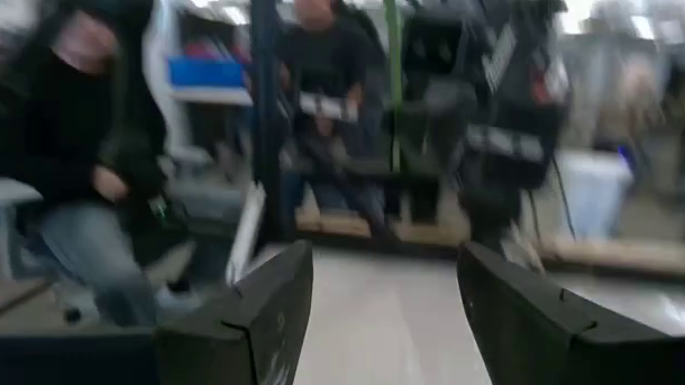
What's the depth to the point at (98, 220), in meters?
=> Somewhere near 1.079 m.
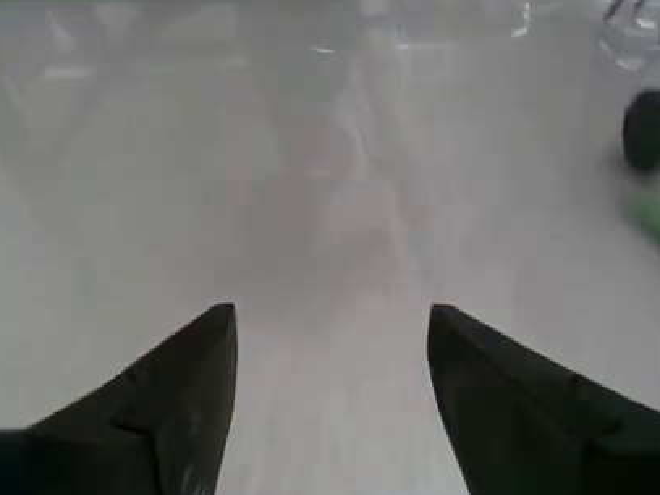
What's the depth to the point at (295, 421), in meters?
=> Somewhere near 0.218 m.
